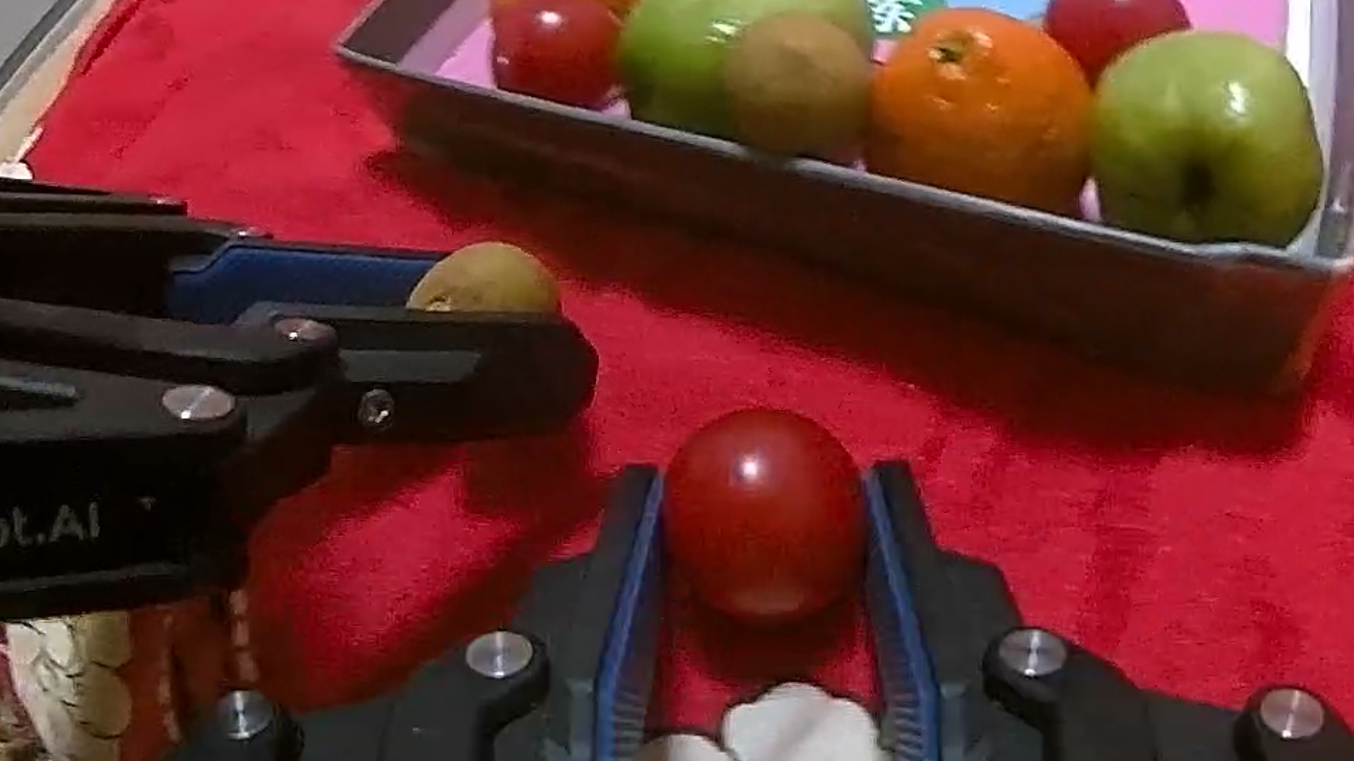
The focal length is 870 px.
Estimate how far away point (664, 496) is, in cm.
11.3
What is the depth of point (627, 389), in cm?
16.0
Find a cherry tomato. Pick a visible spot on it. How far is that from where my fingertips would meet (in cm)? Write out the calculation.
Where the fingertips would meet: pixel (777, 505), depth ≈ 12.9 cm
Cherry tomato: pixel (764, 527), depth ≈ 10.2 cm
Forward = object depth - fingertip depth = 10.2 - 12.9 = -2.7 cm
Right of the fingertips ≈ -0.2 cm
Down from the fingertips ≈ -0.5 cm
Distance = √(forward² + right² + down²) = √((-2.7)² + (-0.2)² + (-0.5)²) = 2.8 cm
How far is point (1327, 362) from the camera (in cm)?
12.4
